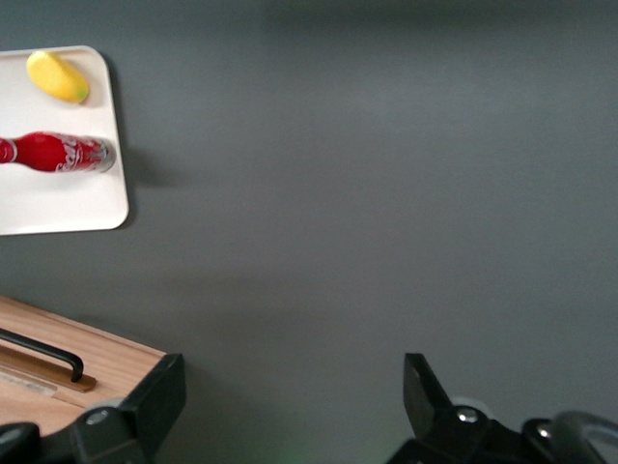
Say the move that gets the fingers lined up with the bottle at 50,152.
Move the gripper 12.1 inches to the left and 4.4 inches up.
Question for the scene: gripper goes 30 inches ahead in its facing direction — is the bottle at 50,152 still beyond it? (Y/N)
N
